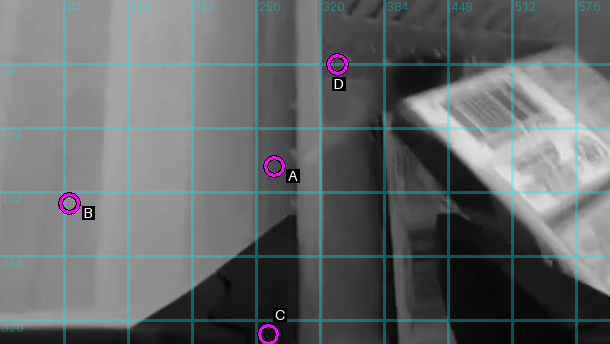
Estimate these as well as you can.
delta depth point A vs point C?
approximately 8.3 cm

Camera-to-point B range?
approximately 26.0 cm

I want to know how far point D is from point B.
approximately 17.7 cm

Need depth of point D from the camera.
approximately 17.0 cm

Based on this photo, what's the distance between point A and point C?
approximately 8.7 cm

